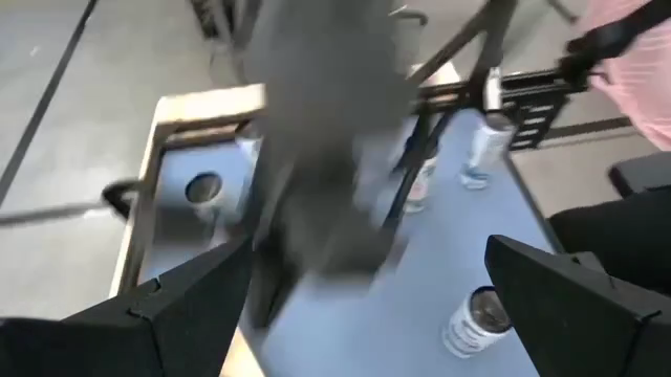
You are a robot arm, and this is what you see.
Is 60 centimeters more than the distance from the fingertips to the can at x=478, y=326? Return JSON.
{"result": true}
